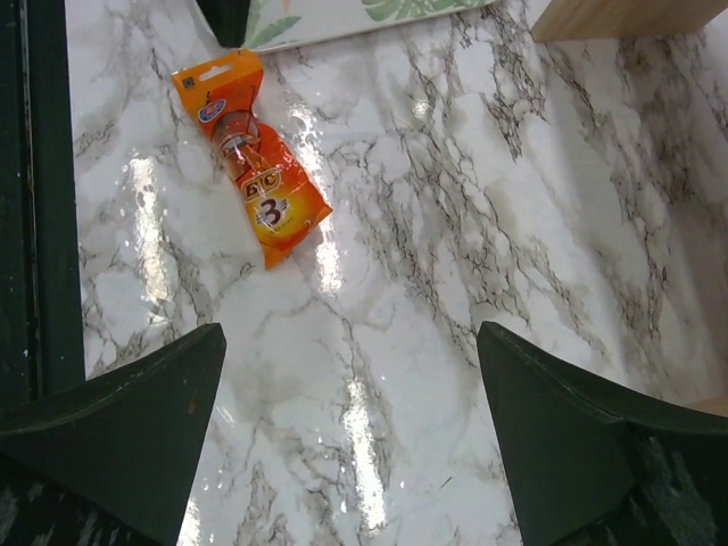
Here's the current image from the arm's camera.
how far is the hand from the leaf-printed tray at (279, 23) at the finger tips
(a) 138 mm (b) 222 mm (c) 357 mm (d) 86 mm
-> c
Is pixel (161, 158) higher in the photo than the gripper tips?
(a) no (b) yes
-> b
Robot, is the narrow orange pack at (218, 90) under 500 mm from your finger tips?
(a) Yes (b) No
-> a
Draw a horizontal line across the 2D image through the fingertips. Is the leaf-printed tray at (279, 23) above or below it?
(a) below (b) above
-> b
